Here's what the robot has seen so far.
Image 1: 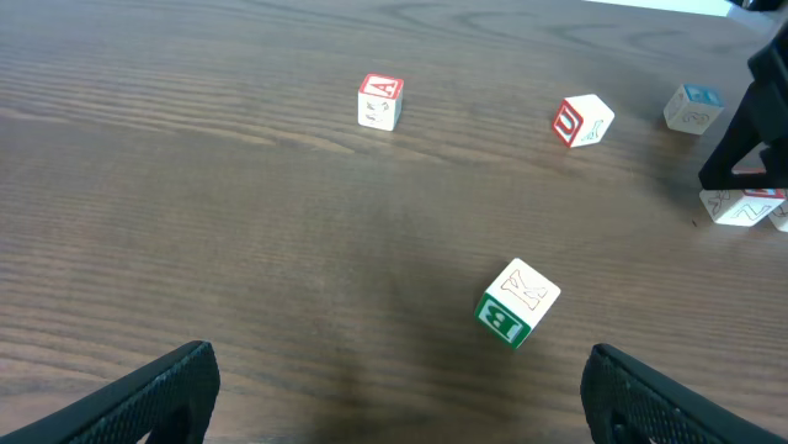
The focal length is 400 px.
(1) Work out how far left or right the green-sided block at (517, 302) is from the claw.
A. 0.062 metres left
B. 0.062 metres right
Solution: B.
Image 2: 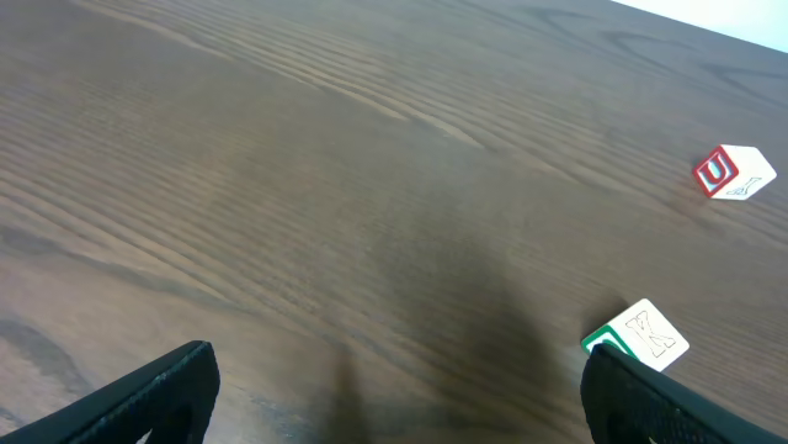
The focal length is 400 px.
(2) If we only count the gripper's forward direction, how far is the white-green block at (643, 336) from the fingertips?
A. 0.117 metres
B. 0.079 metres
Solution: B.
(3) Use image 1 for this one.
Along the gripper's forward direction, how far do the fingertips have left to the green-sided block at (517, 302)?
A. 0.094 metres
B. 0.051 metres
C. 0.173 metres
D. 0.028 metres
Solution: A.
